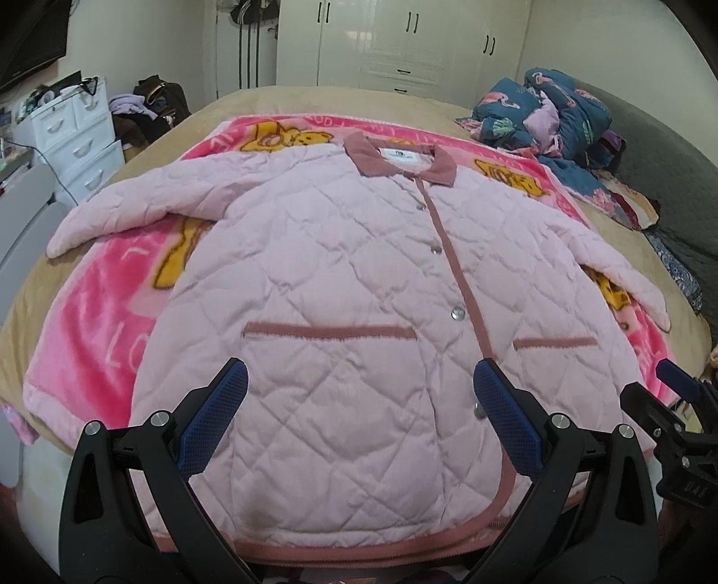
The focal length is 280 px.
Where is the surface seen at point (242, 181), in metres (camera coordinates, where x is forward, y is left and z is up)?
(0.357, 0.168, 0.152)

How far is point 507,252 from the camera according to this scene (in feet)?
1.136

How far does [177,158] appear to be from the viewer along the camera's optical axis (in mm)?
487

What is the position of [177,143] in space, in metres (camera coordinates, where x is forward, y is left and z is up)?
(0.596, 0.526, 0.411)

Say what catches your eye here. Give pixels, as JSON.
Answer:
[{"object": "blanket", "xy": [90, 342]}]

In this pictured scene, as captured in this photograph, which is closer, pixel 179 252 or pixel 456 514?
pixel 456 514

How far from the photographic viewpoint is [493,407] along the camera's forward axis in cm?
8.9

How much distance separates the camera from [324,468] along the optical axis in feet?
0.505

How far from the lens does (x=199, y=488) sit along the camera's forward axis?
0.127 m

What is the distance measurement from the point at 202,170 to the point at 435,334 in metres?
0.424

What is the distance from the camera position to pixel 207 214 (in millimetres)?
335

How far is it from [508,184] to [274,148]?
0.573m

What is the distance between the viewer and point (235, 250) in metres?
0.274

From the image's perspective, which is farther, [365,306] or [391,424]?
[365,306]

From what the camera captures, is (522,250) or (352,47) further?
(352,47)

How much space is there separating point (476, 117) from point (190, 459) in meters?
1.407

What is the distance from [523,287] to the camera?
0.980ft

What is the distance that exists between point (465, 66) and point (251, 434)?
3074 millimetres
